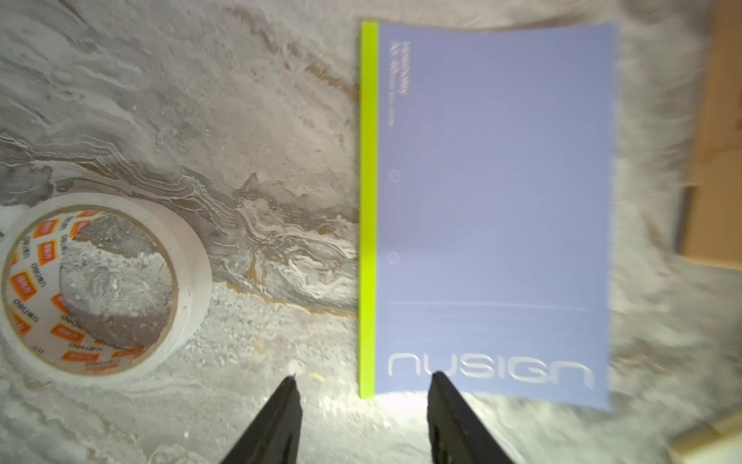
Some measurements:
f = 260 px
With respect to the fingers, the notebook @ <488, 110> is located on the right.
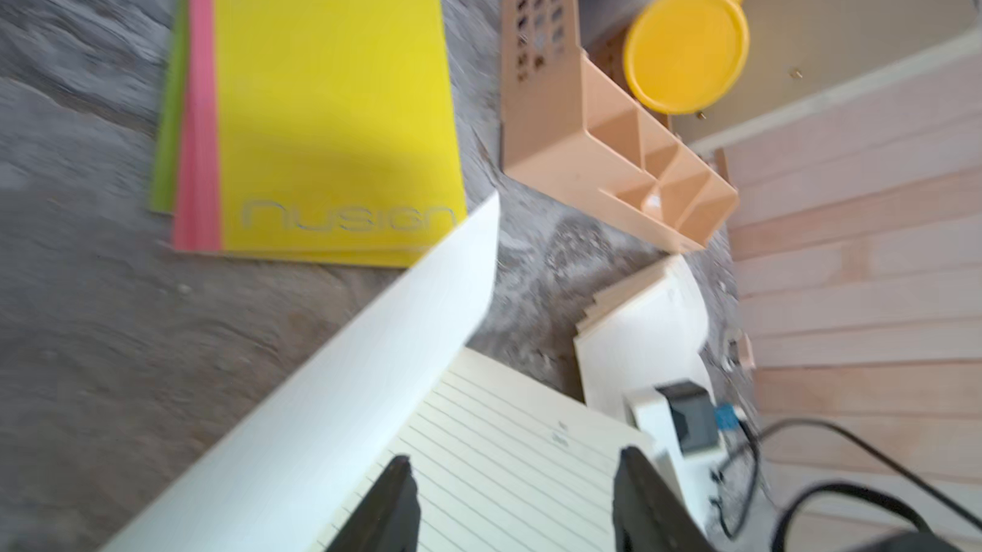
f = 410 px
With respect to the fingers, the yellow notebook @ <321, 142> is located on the left.
